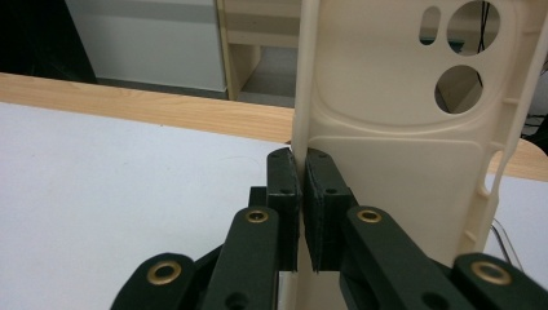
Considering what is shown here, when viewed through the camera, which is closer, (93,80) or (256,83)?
(93,80)

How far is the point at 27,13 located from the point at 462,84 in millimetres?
1864

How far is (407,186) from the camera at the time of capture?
0.100m

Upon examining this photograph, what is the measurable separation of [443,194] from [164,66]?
1.544m

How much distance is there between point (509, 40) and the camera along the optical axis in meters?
0.087

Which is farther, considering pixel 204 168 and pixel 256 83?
pixel 256 83

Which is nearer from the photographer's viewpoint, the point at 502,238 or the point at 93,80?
the point at 502,238

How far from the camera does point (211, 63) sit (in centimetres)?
137.6

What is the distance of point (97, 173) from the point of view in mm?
241

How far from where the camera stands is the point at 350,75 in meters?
0.087

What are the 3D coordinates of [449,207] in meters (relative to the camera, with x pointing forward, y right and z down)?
(0.103, 0.065, 0.020)

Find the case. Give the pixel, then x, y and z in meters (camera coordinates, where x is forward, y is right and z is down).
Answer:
(402, 129), at (0.090, 0.042, -0.008)

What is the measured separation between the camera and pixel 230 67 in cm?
139.2

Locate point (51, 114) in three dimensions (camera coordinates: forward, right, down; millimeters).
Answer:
(313, -250, -45)

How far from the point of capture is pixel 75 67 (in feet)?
4.161

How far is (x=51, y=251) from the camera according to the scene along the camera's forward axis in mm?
185

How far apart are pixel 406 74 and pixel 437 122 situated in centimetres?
1.9

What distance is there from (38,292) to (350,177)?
0.632 feet
